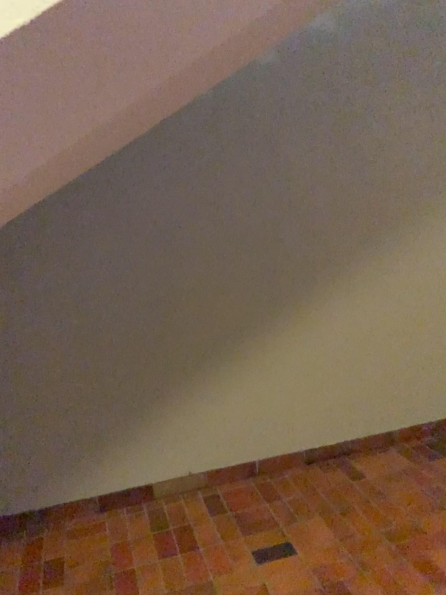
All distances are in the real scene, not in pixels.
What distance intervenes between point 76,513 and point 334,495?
1.38 metres

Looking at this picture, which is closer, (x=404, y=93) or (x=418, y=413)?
(x=404, y=93)

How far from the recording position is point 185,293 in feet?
8.67

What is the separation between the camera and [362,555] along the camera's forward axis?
2211mm

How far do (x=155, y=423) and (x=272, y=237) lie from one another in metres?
1.20

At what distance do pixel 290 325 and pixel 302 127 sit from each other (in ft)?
3.57

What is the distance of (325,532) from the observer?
7.81 ft

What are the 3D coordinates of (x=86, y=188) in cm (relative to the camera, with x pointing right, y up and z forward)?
(-66, 50, 242)

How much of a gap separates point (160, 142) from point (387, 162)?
1.31 metres

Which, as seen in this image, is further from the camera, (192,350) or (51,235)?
(192,350)

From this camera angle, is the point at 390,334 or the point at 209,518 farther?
the point at 390,334

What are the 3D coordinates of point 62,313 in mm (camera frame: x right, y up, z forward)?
(-796, -114, 2486)

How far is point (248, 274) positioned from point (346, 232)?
63 centimetres

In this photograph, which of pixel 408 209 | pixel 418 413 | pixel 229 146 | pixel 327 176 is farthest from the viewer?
pixel 418 413

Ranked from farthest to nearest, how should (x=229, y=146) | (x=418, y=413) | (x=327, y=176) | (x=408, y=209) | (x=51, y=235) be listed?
(x=418, y=413), (x=408, y=209), (x=327, y=176), (x=229, y=146), (x=51, y=235)

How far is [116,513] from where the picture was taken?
104 inches

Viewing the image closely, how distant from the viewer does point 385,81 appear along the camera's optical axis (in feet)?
9.07

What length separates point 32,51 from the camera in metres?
0.81

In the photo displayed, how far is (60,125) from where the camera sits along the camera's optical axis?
102cm

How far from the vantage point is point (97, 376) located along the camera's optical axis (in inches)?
102

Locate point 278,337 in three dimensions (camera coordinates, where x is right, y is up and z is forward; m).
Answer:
(0.32, -0.26, 2.84)

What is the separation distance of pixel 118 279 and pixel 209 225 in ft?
1.79

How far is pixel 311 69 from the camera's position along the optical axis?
2621mm
